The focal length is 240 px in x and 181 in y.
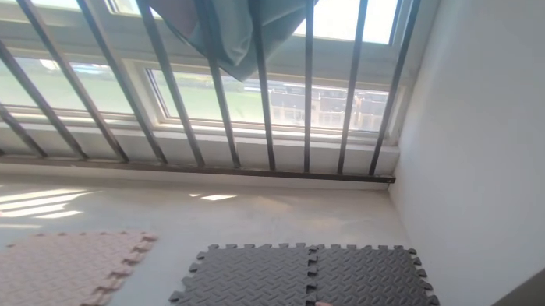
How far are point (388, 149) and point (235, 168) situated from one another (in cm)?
57.7

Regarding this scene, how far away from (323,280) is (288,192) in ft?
1.695

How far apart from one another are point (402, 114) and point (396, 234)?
55.7 cm

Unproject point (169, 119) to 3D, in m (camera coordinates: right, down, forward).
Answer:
(-0.346, -0.137, 1.102)

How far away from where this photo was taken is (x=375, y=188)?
37.18 inches

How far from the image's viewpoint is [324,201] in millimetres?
876

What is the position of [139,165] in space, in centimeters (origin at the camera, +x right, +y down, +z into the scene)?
(-45.0, 7.9, 105.6)

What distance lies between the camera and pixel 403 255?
545 millimetres

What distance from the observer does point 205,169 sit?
1003 millimetres

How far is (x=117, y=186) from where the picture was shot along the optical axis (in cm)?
117.0

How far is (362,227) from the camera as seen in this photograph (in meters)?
0.697

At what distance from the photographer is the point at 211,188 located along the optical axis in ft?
3.526

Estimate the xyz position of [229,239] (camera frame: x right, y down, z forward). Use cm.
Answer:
(-12.7, 32.5, 70.5)

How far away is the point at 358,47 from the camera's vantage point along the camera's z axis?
689 millimetres

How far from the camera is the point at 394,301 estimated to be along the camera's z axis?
0.400 m
